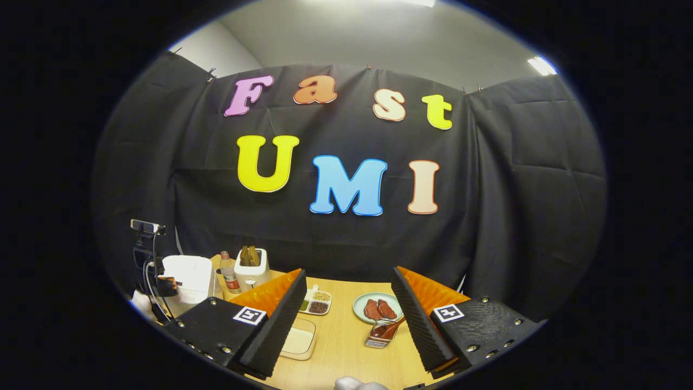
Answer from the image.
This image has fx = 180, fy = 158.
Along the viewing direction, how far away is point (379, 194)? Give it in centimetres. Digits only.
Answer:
78.0
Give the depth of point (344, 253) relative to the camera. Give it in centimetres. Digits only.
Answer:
79.2
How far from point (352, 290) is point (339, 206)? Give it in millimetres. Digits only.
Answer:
424
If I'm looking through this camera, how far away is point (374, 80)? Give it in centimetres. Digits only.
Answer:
74.2
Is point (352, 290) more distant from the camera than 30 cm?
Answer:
yes
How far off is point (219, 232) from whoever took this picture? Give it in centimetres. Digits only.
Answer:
74.9
